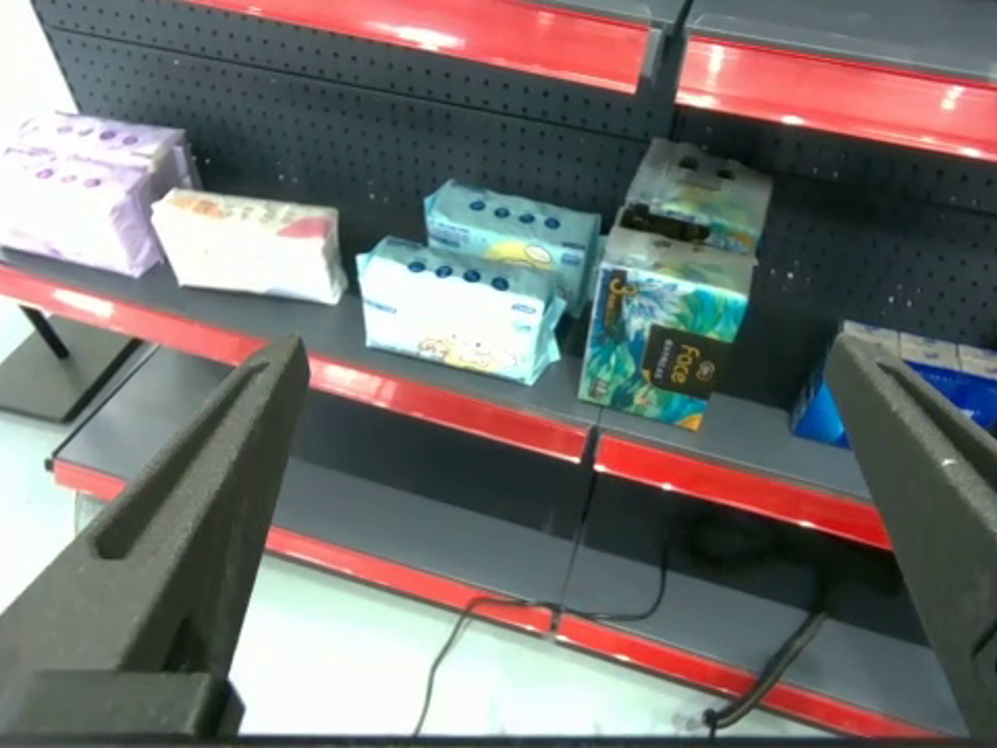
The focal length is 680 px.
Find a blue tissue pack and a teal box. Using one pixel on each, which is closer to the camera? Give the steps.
Blue tissue pack: pixel (464, 312), depth ≈ 69.8 cm
Teal box: pixel (671, 289), depth ≈ 59.2 cm
Comparison: 59.2 < 69.8
Answer: teal box
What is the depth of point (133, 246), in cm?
79.6
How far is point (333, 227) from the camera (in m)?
0.763
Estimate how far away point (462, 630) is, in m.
1.061
